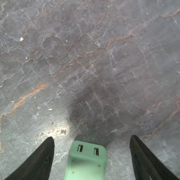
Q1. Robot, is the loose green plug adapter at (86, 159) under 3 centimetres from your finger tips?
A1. Yep.

